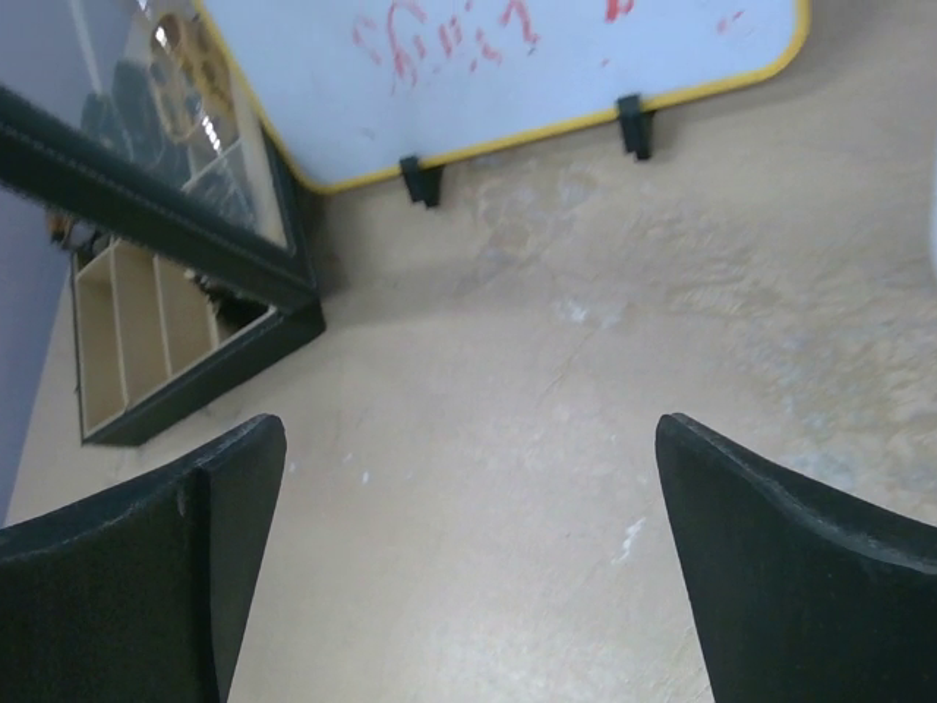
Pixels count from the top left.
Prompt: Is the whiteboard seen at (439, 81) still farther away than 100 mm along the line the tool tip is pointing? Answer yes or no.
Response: yes

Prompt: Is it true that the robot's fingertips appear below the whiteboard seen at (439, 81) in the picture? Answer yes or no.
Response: yes

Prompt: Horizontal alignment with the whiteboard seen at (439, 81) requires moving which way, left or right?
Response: left

